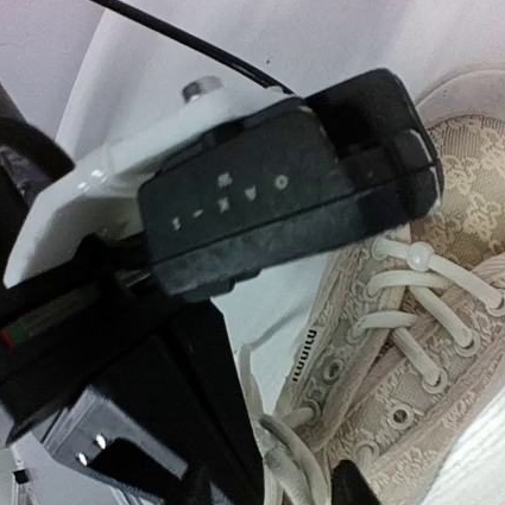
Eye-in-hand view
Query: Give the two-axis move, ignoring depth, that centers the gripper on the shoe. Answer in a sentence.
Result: The offset is 4.9 cm to the right and 2.1 cm up.
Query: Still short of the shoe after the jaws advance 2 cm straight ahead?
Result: Yes.
